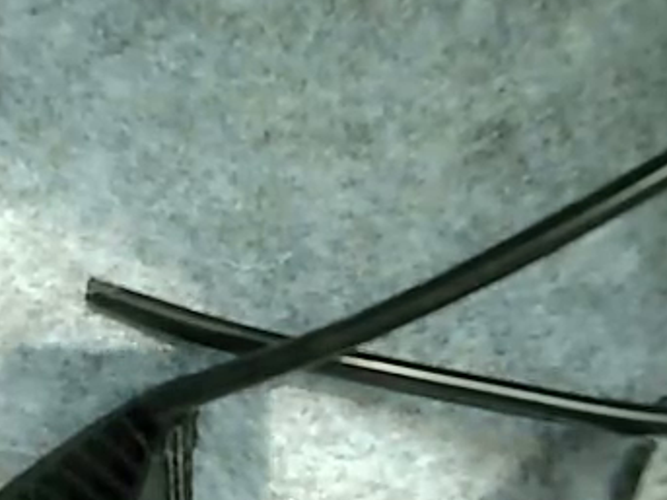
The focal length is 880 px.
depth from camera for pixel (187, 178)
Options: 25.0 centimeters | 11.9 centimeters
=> 11.9 centimeters
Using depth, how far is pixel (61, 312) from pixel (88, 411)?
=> 1.5 centimeters
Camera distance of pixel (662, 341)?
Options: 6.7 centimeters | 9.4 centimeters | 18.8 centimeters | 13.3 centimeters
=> 13.3 centimeters
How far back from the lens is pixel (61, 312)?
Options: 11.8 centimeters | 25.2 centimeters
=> 11.8 centimeters
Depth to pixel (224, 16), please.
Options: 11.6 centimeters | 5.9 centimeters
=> 11.6 centimeters
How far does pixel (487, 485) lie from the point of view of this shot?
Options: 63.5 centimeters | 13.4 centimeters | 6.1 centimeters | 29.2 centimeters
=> 13.4 centimeters
